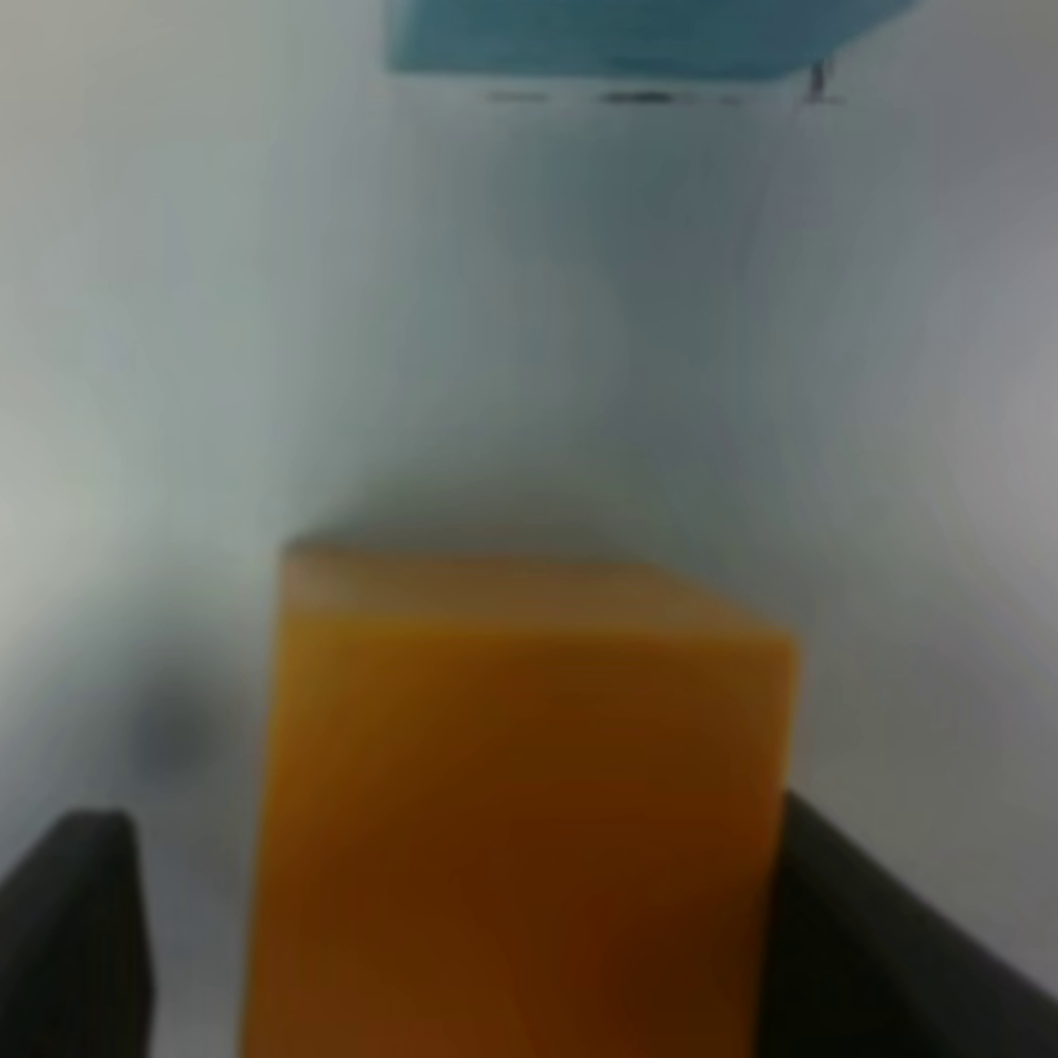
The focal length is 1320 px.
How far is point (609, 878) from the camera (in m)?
0.100
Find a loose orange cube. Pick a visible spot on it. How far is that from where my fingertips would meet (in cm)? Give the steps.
Where the fingertips would meet: pixel (412, 878), depth ~ 12.0 cm
Loose orange cube: pixel (521, 772), depth ~ 9.8 cm
Ahead = object depth - fingertip depth = 9.8 - 12.0 = -2.2 cm
Right of the fingertips ~ 0.7 cm
Down from the fingertips ~ -1.3 cm
Distance = sqrt(ahead**2 + right**2 + down**2) = sqrt((-2.2)**2 + 0.7**2 + (-1.3)**2) = 2.6 cm
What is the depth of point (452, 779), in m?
0.098
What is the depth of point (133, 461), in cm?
12.5
